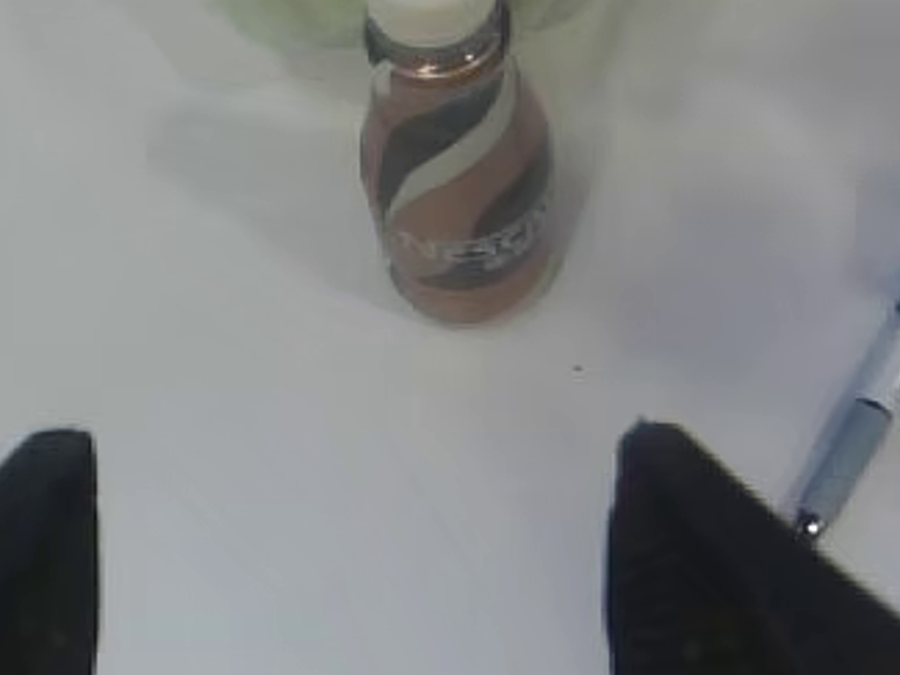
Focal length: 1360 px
Prompt: What's the spacing between the jaw tips and the coffee at (458,142)?
A) 375mm
B) 241mm
Response: B) 241mm

